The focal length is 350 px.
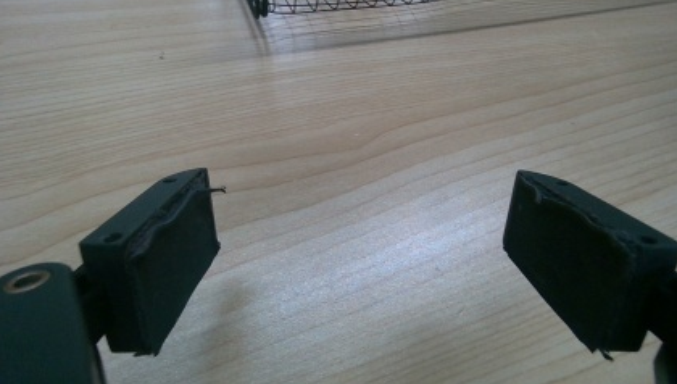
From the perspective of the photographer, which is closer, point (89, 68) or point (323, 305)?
point (323, 305)

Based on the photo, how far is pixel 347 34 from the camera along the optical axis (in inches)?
8.25

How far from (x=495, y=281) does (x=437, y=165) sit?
5.6cm

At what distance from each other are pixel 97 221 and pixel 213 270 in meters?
0.049

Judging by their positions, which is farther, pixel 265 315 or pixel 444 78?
pixel 444 78

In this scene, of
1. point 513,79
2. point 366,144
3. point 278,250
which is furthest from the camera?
point 513,79

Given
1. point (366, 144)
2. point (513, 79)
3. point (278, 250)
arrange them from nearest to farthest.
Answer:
point (278, 250) → point (366, 144) → point (513, 79)

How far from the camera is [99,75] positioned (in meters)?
0.169

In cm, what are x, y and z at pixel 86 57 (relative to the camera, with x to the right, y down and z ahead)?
(-12.8, -6.8, 17.5)

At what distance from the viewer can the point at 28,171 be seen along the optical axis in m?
0.135

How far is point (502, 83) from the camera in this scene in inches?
7.86

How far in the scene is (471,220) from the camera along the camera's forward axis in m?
0.145

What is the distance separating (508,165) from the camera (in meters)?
0.165

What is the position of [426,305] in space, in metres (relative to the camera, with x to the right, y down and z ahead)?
(0.031, 0.040, 0.123)

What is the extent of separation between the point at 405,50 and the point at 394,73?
0.024m

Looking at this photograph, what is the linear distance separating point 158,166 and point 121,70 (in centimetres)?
6.8

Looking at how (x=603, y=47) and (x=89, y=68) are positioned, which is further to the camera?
(x=603, y=47)

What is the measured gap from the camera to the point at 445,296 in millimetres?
126

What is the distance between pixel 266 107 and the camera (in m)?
0.169

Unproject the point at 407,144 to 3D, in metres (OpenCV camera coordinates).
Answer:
(0.032, -0.023, 0.165)

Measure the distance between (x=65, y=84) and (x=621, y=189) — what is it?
0.878 ft

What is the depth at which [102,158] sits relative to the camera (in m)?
0.143

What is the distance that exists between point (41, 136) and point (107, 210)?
5.1 cm
